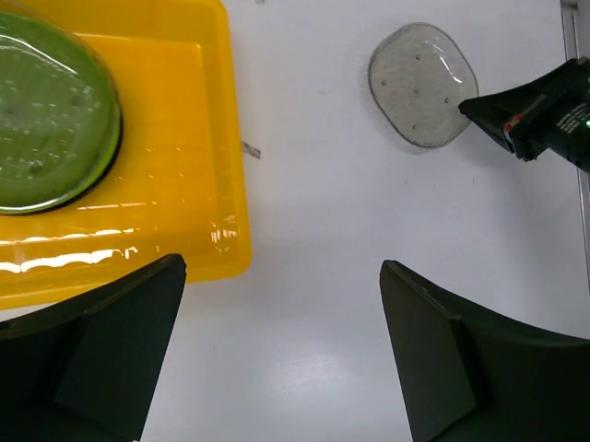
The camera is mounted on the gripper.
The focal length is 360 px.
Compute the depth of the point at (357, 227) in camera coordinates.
42.7 cm.

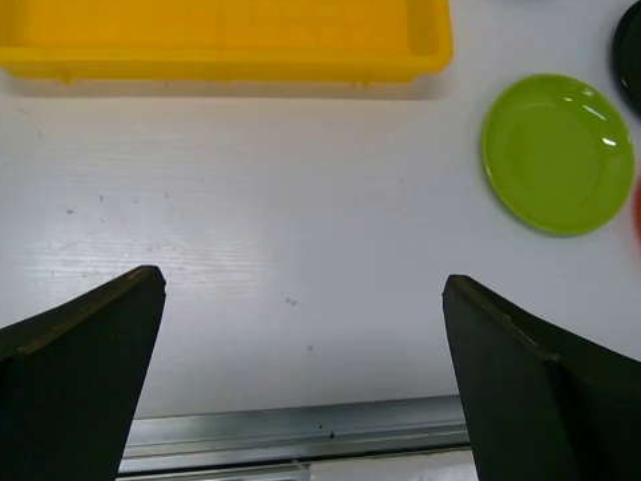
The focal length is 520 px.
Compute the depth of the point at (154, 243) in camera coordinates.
41.9 cm.

